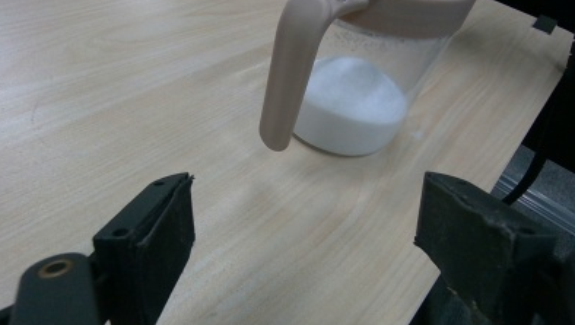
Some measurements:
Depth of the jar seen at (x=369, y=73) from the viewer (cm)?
14.6 cm
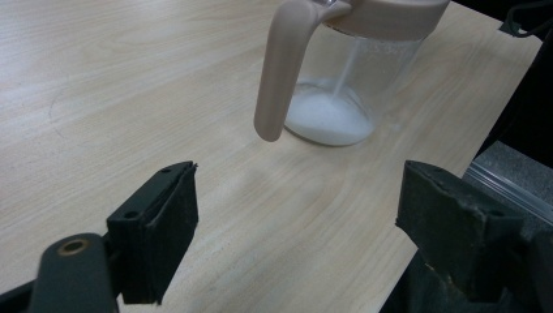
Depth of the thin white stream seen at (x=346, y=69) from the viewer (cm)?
14.4 cm
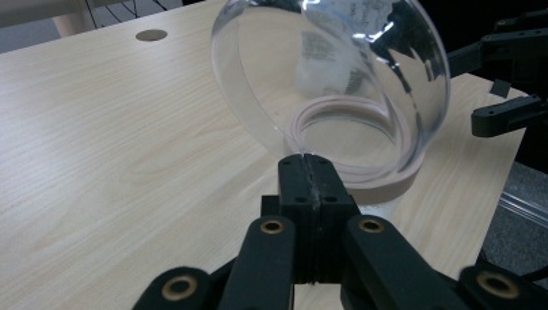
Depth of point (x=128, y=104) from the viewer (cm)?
33.9 cm
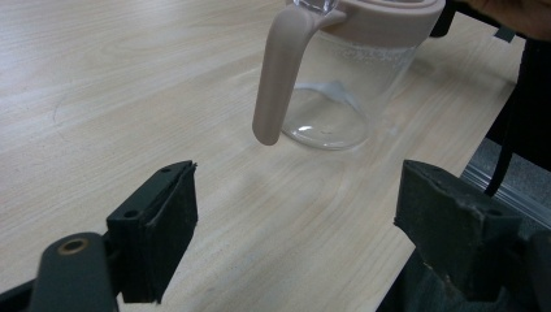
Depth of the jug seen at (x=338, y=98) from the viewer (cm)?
16.1 cm
